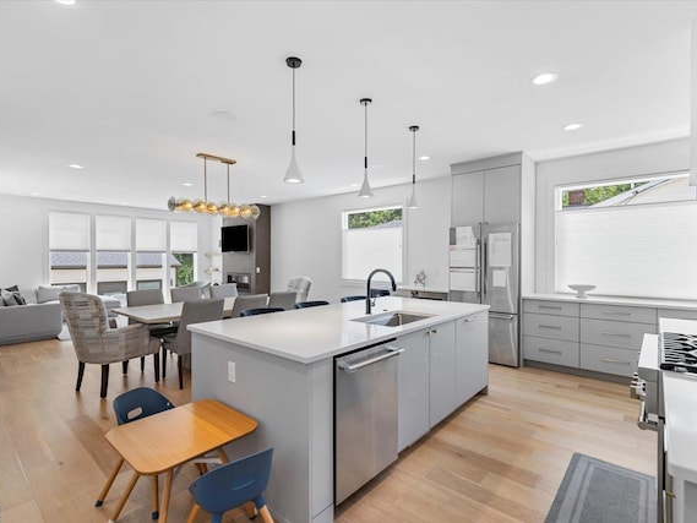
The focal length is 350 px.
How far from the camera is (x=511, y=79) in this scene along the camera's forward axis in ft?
8.40

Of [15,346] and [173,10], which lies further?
[15,346]

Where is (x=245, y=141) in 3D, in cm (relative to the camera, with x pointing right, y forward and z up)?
(-113, 385, 132)

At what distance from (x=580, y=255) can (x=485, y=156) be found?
1736mm

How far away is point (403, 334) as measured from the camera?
2.31 metres

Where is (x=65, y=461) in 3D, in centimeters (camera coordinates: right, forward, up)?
(-186, 228, -131)

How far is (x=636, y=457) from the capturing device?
2.37 m

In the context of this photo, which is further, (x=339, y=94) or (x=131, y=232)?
(x=131, y=232)

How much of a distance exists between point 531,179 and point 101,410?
212 inches

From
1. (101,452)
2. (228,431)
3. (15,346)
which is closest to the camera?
(228,431)

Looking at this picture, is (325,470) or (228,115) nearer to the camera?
(325,470)

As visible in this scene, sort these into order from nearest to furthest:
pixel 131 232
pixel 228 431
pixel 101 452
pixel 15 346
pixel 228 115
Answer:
pixel 228 431, pixel 101 452, pixel 228 115, pixel 15 346, pixel 131 232

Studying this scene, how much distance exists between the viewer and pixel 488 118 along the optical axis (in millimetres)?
3282

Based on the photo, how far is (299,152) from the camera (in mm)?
4247

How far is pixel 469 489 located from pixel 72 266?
906 centimetres

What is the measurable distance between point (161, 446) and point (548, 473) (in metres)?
2.24

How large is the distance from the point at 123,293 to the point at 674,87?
10.0m

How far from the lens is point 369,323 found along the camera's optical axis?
263cm

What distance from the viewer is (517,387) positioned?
12.1 ft

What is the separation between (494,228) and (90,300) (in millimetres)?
4520

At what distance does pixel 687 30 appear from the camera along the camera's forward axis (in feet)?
6.54

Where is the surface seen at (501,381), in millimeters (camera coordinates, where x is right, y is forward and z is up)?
(1681, 3873, -1319)

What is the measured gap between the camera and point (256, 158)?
14.9 ft
